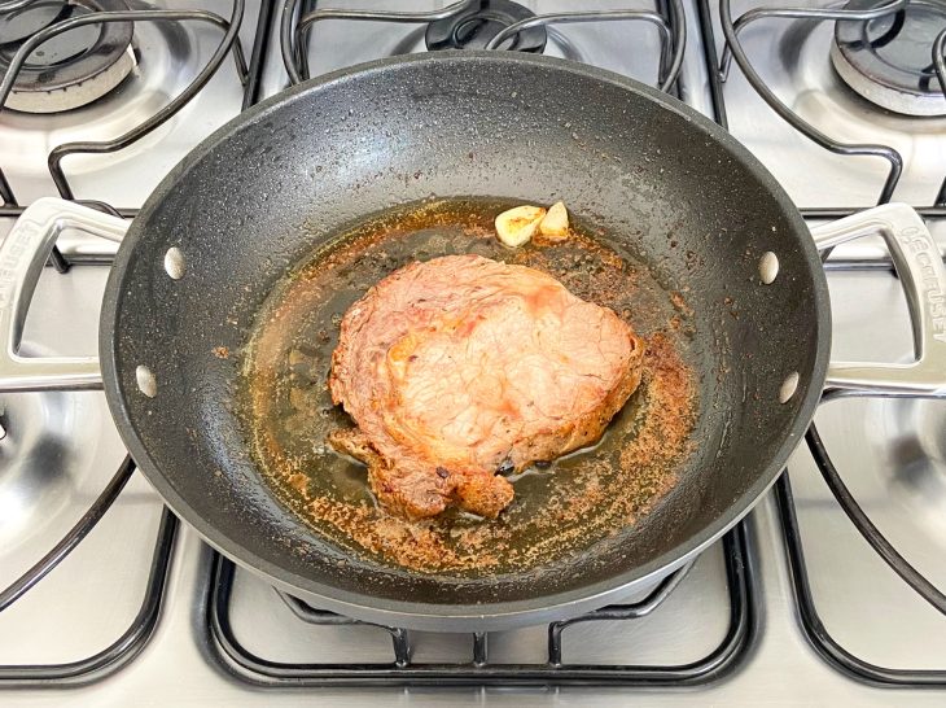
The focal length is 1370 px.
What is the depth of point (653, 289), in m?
0.688
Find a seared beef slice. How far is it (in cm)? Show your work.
Position in the image: (474, 380)
Opposite edges: (332, 437), (635, 336)
Apparent size = √((635 − 332)² + (437 − 336)²) = 319 px
Real size ≈ 14.7 cm
Depth = focal length × real size ÷ apparent size = 1370 × 14.7 ÷ 319 = 63.1 cm
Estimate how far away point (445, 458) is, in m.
0.608
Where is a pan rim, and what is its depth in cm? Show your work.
Position in the image: (467, 611)
Opposite edges: (109, 403), (824, 367)
Apparent size = √((824 − 109)² + (403 − 367)²) = 716 px
Real size ≈ 27.2 cm
Depth = focal length × real size ÷ apparent size = 1370 × 27.2 ÷ 716 = 52.0 cm
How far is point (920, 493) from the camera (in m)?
0.607
